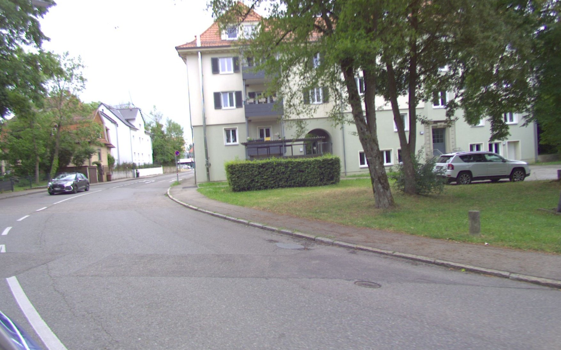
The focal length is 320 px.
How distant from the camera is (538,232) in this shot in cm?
654

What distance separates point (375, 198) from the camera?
1273 centimetres

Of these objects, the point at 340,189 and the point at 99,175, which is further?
the point at 99,175

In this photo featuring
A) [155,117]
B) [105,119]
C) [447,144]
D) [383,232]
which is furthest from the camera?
[155,117]

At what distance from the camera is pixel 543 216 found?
832 centimetres

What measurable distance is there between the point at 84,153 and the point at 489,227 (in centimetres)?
4130

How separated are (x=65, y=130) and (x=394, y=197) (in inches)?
1392

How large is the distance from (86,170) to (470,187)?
39.2 m

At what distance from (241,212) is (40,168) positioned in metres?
31.8

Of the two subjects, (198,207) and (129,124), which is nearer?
(198,207)

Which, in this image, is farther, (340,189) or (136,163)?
(136,163)

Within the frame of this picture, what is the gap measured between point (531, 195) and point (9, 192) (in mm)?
33627

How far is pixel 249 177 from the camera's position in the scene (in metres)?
17.6

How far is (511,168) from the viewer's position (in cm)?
1561

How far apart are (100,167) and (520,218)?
44959mm

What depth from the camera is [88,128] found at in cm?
3485

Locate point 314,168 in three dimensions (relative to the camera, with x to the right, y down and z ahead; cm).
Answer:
(189, -34, 1790)

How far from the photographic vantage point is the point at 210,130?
26.8 metres

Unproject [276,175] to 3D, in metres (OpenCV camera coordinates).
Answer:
(-0.26, 0.04, 17.81)

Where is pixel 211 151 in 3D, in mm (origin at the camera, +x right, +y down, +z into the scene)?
(-5822, -1955, 26831)

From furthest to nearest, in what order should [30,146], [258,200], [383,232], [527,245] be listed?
[30,146] > [258,200] > [383,232] > [527,245]

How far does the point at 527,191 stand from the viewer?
1223 cm

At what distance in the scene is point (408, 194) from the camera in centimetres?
1217
